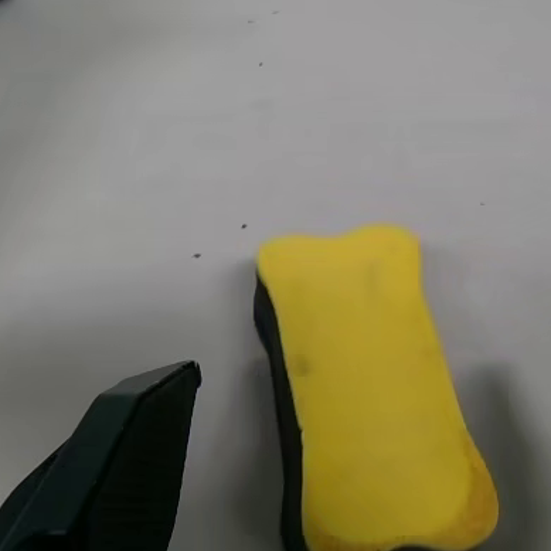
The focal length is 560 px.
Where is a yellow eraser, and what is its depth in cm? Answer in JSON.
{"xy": [385, 472], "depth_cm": 9.9}
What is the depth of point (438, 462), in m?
0.101
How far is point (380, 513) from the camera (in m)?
0.095
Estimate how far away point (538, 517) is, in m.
0.110
